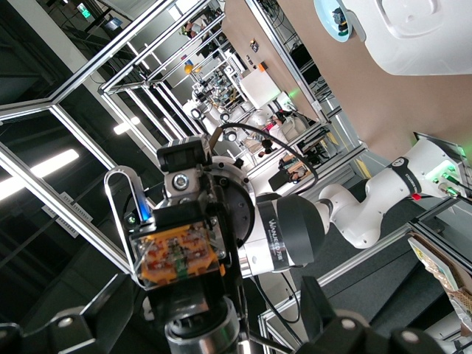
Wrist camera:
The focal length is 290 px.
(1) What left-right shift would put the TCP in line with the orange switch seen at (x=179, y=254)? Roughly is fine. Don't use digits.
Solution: left thirteen millimetres
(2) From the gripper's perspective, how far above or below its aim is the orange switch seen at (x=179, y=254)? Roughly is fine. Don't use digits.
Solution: up thirty-five millimetres
